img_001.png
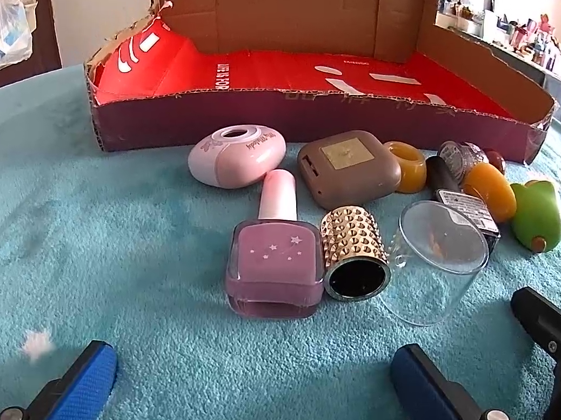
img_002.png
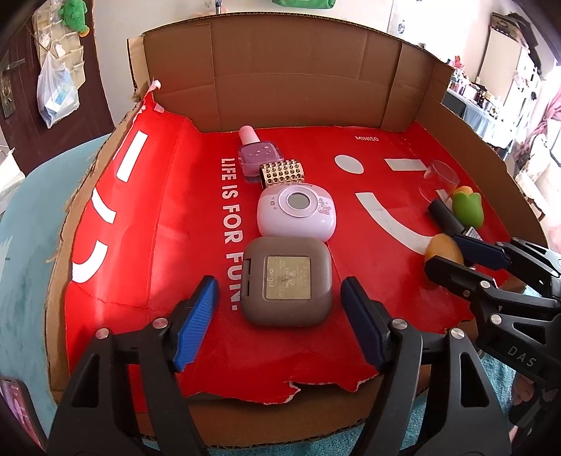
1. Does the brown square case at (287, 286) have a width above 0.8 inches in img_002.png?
Yep
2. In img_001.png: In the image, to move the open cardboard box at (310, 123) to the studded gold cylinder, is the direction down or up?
Down
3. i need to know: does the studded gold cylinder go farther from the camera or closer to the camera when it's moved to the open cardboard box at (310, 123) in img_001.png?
Farther
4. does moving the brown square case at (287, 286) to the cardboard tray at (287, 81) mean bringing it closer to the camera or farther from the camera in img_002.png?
Farther
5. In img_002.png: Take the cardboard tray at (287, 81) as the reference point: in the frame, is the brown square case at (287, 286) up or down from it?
Down
